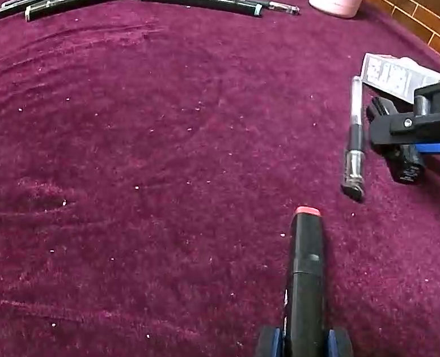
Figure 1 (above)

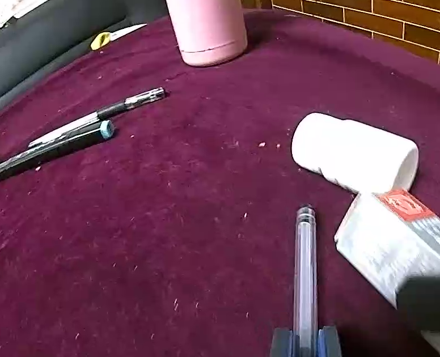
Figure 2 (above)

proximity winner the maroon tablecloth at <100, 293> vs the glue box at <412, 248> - The glue box
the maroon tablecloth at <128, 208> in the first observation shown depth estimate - 16 cm
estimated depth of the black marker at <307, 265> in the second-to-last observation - 13 cm
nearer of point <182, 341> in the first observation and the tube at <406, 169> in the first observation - Point <182, 341> in the first observation
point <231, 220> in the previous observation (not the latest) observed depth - 16 cm
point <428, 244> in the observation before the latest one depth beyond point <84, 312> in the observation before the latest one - 4 cm
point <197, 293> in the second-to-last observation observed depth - 13 cm
